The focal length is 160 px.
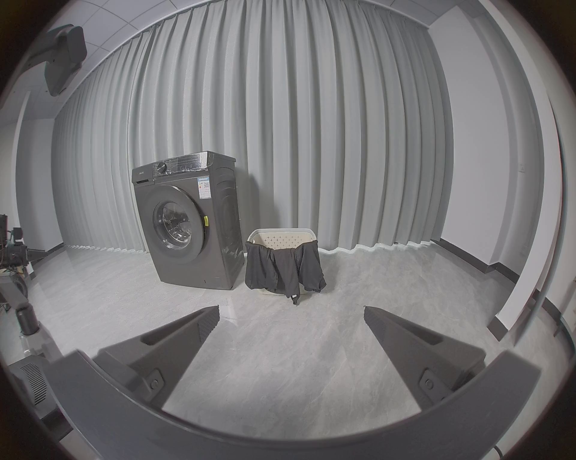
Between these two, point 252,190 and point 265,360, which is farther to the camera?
point 252,190

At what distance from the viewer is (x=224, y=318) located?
0.747m

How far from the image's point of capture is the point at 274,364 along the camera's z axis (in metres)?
0.523

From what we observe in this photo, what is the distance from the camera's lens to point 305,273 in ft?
2.644

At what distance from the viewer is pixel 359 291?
3.054ft

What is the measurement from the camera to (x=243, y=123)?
3.674ft

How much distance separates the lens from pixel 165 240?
0.855 m

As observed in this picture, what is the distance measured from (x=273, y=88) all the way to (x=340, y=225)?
1.374m

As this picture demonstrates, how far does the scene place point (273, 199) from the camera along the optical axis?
4.467ft

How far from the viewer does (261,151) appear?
1161mm

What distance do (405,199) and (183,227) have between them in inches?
77.27

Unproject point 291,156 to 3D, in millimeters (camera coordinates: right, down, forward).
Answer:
(27, -590, 1178)

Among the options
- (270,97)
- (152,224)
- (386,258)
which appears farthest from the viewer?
(386,258)

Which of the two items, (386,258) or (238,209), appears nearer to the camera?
(238,209)

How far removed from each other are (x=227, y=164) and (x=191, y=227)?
0.449m

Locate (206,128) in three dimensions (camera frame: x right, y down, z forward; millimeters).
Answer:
(-687, -856, 1083)

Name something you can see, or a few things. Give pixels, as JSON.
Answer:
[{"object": "machine", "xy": [188, 219]}]

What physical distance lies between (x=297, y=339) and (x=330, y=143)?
136.8 cm
